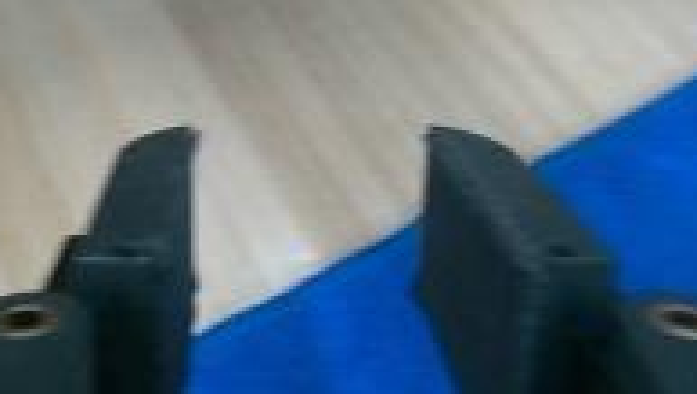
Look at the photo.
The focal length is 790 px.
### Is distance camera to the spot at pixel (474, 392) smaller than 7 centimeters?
no

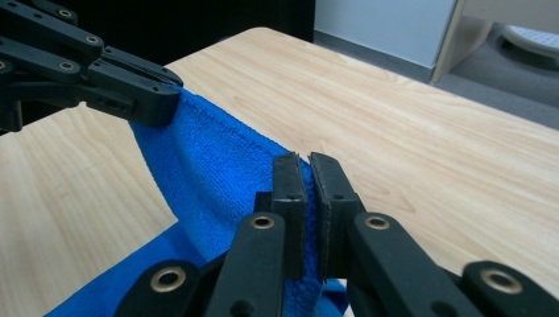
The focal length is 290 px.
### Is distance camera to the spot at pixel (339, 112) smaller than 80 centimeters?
yes

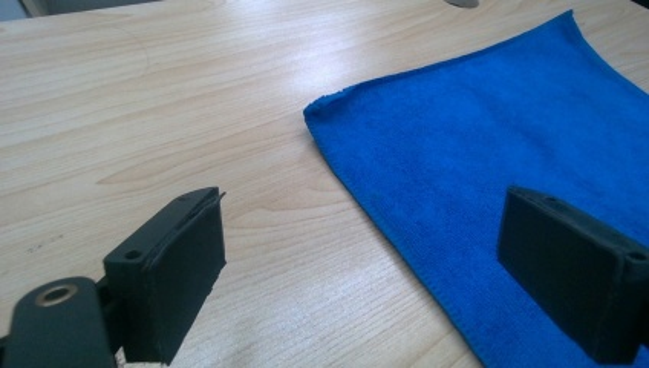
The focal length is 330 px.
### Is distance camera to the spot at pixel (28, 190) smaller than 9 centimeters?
no

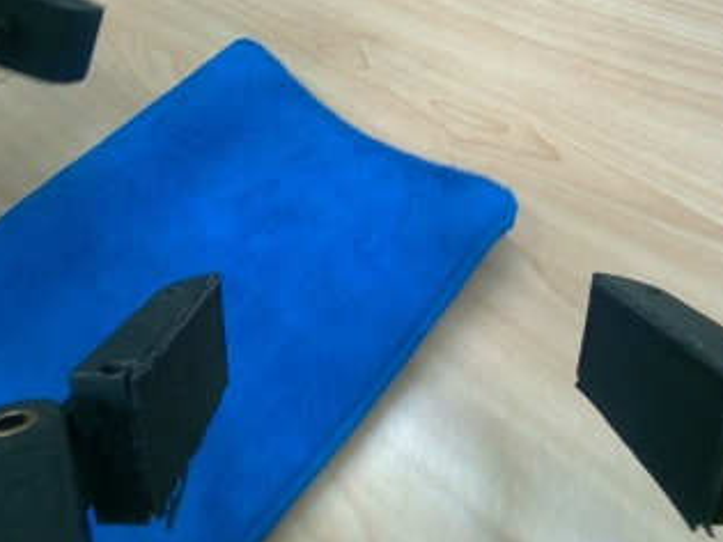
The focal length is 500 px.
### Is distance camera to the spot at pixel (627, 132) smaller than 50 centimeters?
yes

